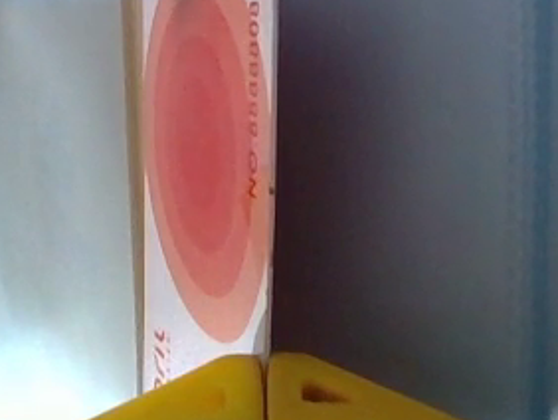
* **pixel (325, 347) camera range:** 10.5 centimeters
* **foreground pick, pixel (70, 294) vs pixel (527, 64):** Pixel (527, 64)
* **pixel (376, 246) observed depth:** 9.8 centimeters
